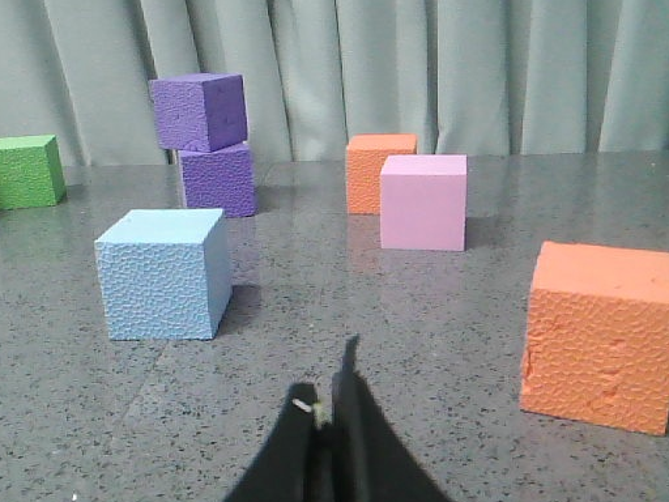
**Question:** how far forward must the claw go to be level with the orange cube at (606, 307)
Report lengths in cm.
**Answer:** 13.8 cm

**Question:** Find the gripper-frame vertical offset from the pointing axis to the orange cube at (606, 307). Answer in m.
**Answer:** 0.040 m down

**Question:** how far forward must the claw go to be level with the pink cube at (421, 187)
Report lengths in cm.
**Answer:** 35.3 cm

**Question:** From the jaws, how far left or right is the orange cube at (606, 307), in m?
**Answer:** 0.112 m to the right

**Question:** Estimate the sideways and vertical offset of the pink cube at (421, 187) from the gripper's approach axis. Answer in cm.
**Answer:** 6.9 cm to the right, 4.7 cm down

